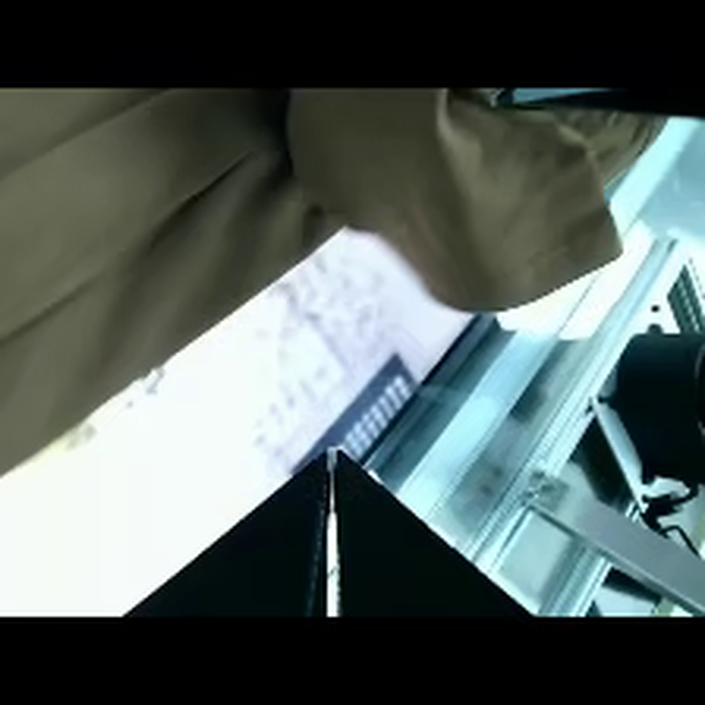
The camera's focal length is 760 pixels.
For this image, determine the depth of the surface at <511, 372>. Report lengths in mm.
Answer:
around 612 mm
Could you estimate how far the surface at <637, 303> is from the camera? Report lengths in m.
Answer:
around 0.718 m
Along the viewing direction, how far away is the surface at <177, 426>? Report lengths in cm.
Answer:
around 41.3 cm
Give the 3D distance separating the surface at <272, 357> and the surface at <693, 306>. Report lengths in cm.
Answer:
around 54.3 cm
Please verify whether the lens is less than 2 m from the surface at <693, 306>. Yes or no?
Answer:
yes
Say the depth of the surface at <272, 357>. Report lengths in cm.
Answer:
around 45.2 cm
